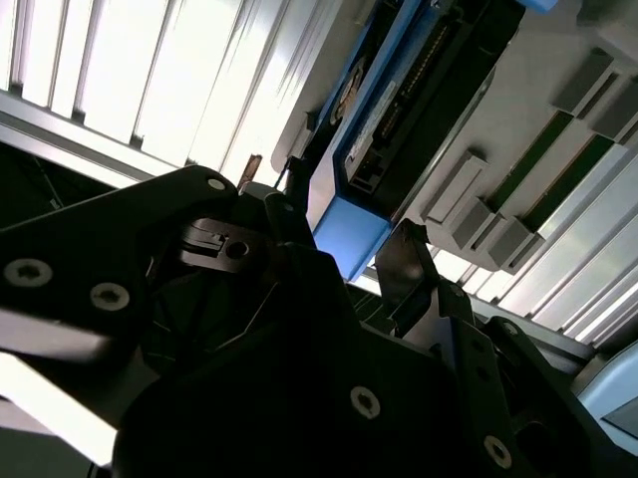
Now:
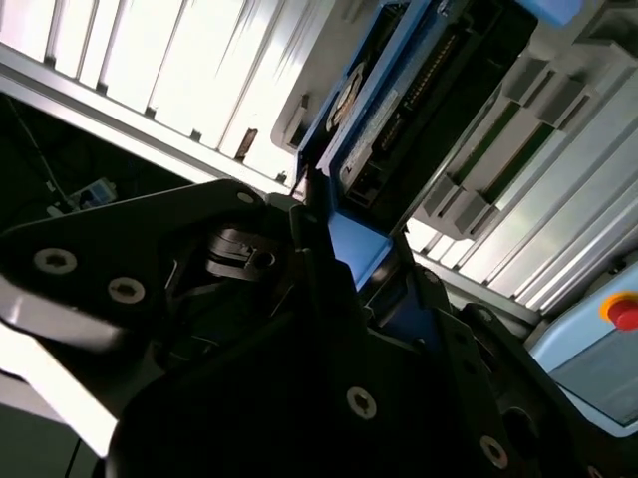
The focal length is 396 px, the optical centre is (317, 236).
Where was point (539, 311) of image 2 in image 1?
[592, 344]
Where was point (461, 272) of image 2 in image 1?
[500, 305]
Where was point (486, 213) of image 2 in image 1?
[529, 244]
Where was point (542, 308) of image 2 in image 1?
[595, 340]
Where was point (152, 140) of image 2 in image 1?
[138, 173]
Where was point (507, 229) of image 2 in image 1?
[554, 257]
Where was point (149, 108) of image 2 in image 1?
[134, 136]
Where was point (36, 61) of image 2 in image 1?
[1, 90]
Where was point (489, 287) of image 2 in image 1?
[534, 320]
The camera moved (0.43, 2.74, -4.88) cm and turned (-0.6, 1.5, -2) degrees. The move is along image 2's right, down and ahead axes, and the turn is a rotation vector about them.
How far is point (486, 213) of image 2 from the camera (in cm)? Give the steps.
In image 1: (529, 244)
Lens distortion: small
Without the rotation = (529, 244) rotated by (0.6, -1.5, 2) degrees = (515, 247)
Disparity in y = 247 − 213 = 34 px
Pixels from centre = 247 − 236 = 11 px
Depth = (focal length × move down − pixels from centre × move ahead) ÷ disparity = (396 × 2.74 − 11 × (-4.88)) ÷ 34 = (1085.04 − (-53.68)) ÷ 34 = 1138.72 ÷ 34 = 33.5 cm
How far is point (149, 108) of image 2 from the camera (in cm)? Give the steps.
In image 1: (134, 136)
Lens distortion: small
Without the rotation = (134, 136) rotated by (0.6, -1.5, 2) degrees = (124, 124)
Disparity in x = 124 − 149 = -25 px
Pixels from centre = 124 − 317 = -193 px
Depth = (focal length × move right − pixels from centre × move ahead) ÷ disparity = (396 × 0.43 − (-193) × (-4.88)) ÷ (-25) = (170.28 − 941.84) ÷ (-25) = -771.56 ÷ (-25) = 30.9 cm
